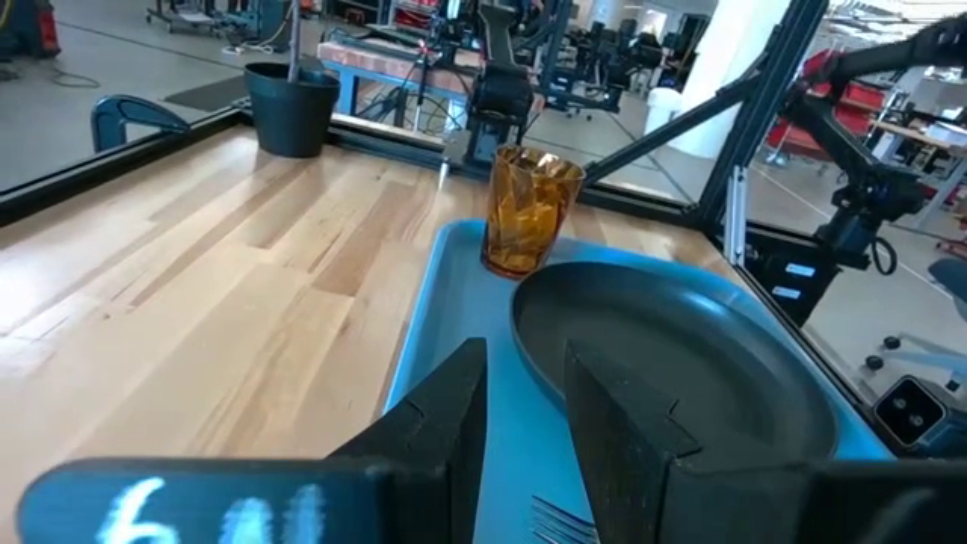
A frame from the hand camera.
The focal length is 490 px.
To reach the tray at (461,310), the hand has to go left.
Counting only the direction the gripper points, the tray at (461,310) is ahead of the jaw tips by 29.4 cm.
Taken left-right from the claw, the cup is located 3.3 cm to the right.
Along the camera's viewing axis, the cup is 44.7 cm out.
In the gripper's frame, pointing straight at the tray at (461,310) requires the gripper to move down.
